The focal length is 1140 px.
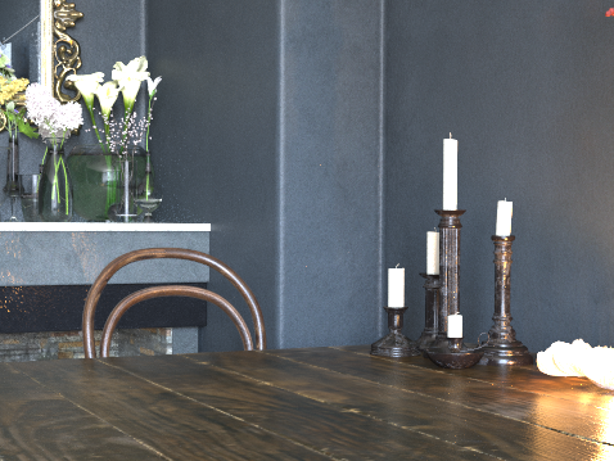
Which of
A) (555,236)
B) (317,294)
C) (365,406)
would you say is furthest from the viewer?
(317,294)

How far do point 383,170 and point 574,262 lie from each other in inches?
32.2

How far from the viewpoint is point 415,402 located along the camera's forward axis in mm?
1581

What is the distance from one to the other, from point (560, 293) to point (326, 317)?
773 millimetres

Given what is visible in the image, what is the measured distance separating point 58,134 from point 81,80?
0.19 m

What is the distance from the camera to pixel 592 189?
224cm

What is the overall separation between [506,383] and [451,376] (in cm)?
11

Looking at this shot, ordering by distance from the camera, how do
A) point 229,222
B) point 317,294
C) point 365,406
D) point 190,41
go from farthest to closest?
point 190,41, point 229,222, point 317,294, point 365,406

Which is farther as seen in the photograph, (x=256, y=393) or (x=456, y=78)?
(x=456, y=78)

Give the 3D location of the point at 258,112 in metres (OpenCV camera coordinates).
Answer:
(-0.13, -0.31, 2.99)

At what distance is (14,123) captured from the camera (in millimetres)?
3679

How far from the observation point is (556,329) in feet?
7.69

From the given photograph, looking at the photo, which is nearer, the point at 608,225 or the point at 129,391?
the point at 129,391

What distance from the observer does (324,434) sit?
1338 mm

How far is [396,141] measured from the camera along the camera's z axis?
294 cm

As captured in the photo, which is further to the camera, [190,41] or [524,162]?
[190,41]

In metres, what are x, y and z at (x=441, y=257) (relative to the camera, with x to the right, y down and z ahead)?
(0.25, 0.05, 2.11)

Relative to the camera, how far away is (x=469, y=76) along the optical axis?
2639 millimetres

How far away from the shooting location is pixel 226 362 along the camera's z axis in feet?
6.64

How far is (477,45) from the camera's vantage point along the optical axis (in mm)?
2612

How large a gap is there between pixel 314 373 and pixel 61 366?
1.45 feet

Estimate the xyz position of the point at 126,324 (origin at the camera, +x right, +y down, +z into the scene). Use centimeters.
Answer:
(-51, 27, 324)

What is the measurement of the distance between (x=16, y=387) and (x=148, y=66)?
89.5 inches
